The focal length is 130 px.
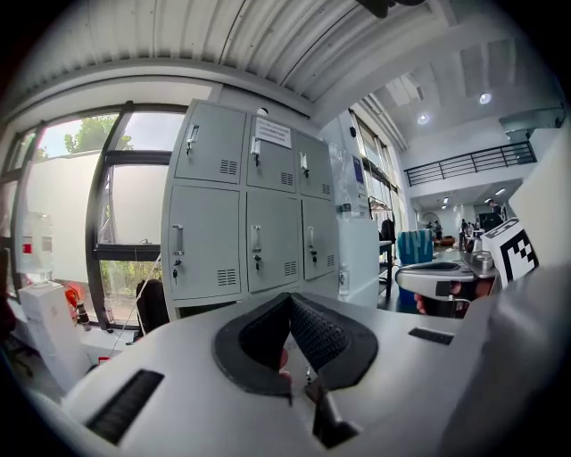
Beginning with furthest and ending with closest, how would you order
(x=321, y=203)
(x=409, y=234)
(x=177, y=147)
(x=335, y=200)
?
(x=409, y=234) → (x=335, y=200) → (x=321, y=203) → (x=177, y=147)

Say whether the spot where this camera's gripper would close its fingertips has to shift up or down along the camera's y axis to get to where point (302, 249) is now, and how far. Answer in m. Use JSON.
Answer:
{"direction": "down", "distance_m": 0.055}

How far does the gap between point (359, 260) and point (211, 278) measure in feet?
2.805

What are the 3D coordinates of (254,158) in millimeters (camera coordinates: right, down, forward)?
(-149, -321, 570)

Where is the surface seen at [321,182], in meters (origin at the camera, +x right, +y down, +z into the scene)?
(0.213, -0.281, 0.793)

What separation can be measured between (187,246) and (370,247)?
1.129 meters

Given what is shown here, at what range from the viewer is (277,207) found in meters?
0.610

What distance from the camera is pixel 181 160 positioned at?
0.406 m

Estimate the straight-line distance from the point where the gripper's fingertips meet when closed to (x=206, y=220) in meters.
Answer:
0.464

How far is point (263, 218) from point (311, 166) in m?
0.453

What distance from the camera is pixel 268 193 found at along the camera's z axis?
594mm

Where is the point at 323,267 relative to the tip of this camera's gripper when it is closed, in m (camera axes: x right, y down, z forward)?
(0.198, 0.170, 0.621)

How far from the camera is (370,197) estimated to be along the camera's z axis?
209.6 cm

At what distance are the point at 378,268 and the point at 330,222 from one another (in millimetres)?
688

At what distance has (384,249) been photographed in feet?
4.647

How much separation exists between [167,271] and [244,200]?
1.300 feet

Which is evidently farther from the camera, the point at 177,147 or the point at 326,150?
the point at 326,150

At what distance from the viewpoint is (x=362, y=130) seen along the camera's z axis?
3.193 metres

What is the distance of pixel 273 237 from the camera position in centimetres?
58.8

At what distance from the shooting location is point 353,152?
1.991 m

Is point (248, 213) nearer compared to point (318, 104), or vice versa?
point (248, 213)

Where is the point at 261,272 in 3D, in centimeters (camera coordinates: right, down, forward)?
(-10.5, 18.7, 54.3)

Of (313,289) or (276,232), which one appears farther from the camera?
(313,289)

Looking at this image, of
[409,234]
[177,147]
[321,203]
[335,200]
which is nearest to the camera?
[177,147]

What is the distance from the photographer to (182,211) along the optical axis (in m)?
0.407

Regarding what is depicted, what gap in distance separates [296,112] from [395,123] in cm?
469.6

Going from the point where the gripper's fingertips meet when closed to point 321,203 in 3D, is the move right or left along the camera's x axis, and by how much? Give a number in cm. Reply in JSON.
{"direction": "right", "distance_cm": 19.5}
